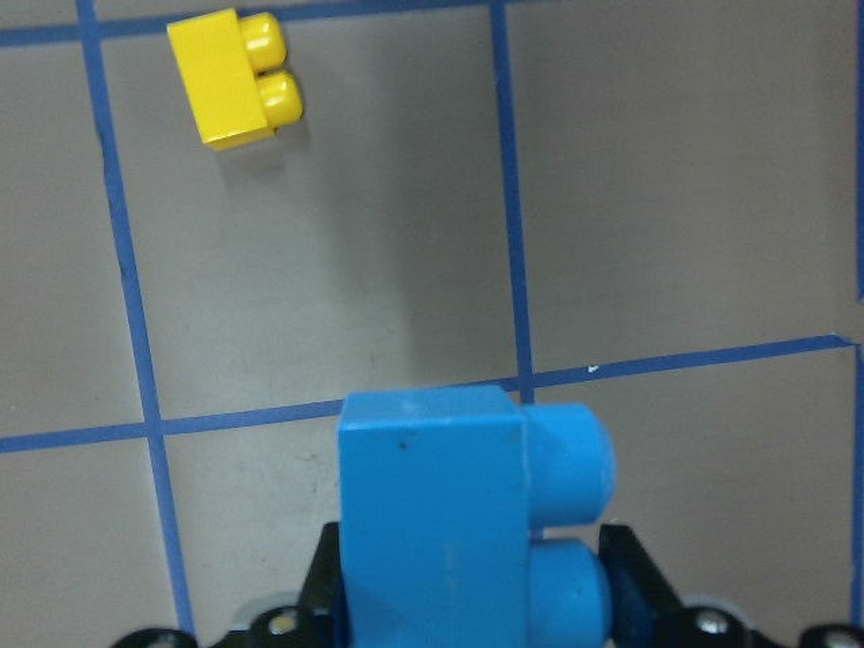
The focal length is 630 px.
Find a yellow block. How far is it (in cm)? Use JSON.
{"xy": [231, 80], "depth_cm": 34.8}
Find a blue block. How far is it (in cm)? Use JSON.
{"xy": [439, 519], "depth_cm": 12.1}
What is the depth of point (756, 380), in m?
0.432
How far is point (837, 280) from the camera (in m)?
0.428
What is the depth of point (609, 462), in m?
0.131
